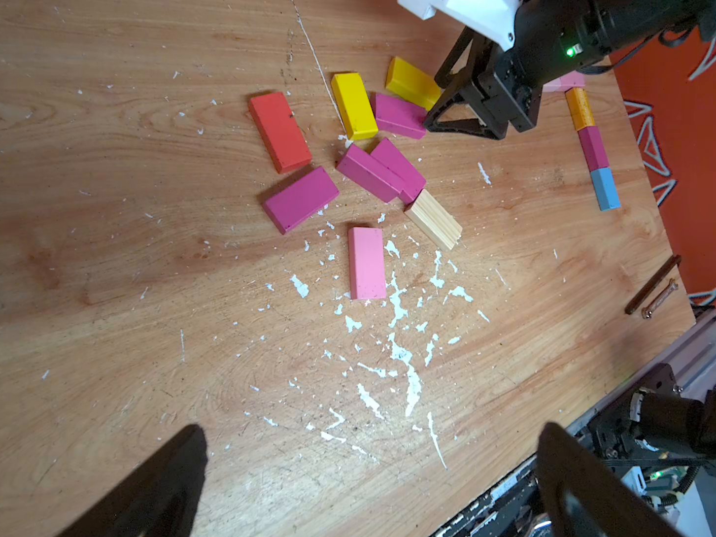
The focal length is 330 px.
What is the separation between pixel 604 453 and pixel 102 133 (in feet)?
1.893

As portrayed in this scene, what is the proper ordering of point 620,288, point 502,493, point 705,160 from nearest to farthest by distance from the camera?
point 502,493 → point 620,288 → point 705,160

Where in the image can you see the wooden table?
(46, 223)

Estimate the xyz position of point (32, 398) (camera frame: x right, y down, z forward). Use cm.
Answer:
(-19.4, 7.2, 20.9)

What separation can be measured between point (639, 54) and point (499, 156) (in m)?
0.422

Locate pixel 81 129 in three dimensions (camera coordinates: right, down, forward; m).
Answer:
(-0.192, -0.092, 0.235)

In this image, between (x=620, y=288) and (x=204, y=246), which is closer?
(x=204, y=246)

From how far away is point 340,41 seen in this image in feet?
1.077

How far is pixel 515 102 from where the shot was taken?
0.261m

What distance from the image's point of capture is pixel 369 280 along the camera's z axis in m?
0.291

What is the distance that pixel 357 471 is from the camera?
0.278m

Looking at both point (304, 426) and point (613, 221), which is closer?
point (304, 426)

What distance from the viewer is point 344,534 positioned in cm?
26.8

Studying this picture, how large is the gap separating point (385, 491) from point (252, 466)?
0.114 meters

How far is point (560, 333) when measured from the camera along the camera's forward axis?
394 millimetres

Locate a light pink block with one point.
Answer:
(564, 81)

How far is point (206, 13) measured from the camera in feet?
0.917

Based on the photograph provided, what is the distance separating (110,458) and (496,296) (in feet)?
1.150

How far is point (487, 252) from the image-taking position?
1.200 ft
